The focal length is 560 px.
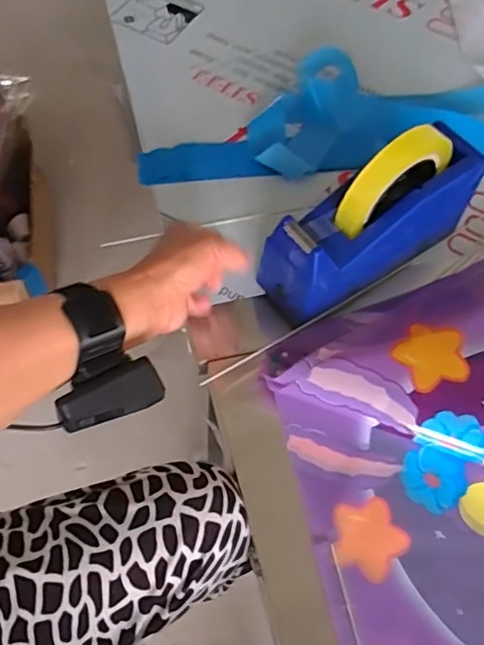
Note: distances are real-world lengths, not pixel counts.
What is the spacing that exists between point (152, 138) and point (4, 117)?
17.76 inches

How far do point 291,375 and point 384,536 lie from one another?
147 mm

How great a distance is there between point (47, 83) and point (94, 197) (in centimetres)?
43.4

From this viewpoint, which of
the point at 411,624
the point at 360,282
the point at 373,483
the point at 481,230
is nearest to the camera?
the point at 411,624

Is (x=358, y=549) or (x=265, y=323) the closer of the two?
(x=358, y=549)

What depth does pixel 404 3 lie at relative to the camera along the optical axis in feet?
2.552

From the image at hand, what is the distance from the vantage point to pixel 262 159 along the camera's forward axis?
60.8 cm

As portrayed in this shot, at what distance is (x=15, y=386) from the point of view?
0.324m

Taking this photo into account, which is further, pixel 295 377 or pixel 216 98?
pixel 216 98

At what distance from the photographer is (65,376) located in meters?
0.357

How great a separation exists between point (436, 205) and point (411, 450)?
8.38 inches

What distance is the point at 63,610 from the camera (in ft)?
1.143

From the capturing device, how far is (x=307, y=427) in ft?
1.550

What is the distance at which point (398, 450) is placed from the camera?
18.34 inches

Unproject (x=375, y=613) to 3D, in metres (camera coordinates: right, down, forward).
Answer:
(0.100, 0.219, 0.403)

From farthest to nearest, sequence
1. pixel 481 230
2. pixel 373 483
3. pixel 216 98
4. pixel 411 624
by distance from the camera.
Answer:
pixel 216 98 → pixel 481 230 → pixel 373 483 → pixel 411 624

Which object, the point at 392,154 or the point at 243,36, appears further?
the point at 243,36

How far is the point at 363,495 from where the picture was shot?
44.7cm

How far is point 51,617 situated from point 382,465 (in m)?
0.278

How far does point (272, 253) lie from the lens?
1.638ft

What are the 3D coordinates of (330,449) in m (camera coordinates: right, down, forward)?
(0.074, 0.110, 0.469)

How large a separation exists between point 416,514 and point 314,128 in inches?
16.86

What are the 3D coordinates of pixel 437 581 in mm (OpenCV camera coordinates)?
(150, 201, 419)
